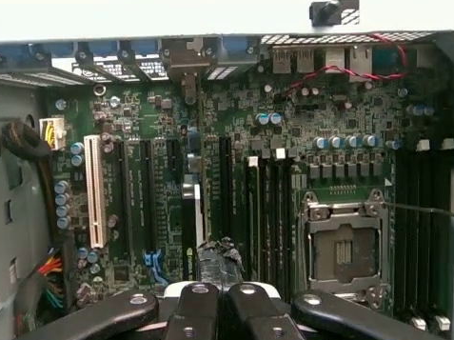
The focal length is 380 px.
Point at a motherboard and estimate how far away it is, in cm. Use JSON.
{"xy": [266, 164], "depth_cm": 29.2}
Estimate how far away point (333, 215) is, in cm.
30.1
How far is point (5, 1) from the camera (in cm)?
13.8
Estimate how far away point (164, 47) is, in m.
0.181
